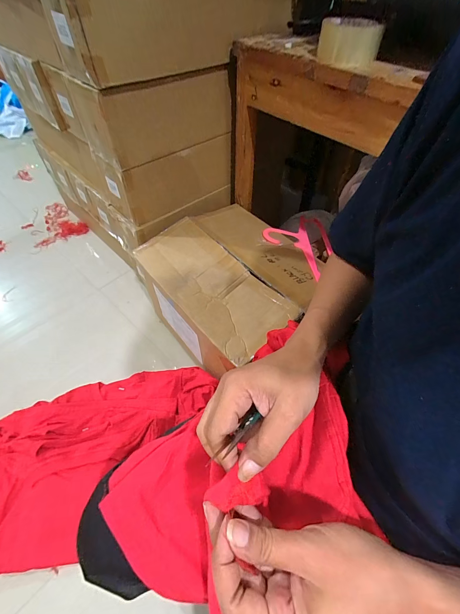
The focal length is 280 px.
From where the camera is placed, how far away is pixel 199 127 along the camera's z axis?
768 mm

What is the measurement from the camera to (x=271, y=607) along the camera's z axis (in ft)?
0.611

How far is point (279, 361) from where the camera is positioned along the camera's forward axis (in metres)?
0.268

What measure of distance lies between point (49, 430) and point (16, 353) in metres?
0.319

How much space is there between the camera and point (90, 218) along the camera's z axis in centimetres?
102.7

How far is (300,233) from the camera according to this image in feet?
2.518

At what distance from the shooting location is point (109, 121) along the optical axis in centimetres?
52.1

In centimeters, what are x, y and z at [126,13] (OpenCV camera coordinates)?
(-16.3, -46.1, 44.7)

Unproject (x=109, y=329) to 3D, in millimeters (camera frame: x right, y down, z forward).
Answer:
(-379, 70, 892)

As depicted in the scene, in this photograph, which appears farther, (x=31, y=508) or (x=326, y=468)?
(x=31, y=508)

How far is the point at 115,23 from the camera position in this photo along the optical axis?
0.506 m

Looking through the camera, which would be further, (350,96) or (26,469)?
(26,469)

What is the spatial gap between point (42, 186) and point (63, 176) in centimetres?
41.8

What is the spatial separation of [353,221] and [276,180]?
0.827 meters

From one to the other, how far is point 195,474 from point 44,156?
1171 mm

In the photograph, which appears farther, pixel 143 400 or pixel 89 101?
pixel 143 400

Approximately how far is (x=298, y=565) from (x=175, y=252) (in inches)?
24.38

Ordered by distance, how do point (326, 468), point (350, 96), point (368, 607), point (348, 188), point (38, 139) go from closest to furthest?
point (368, 607) < point (326, 468) < point (350, 96) < point (348, 188) < point (38, 139)

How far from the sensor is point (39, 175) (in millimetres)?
1298

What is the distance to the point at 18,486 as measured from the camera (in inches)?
22.67

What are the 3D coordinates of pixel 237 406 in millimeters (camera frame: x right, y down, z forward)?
(7, 87, 248)

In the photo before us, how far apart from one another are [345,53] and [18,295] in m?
1.052

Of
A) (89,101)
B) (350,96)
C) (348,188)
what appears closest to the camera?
(350,96)
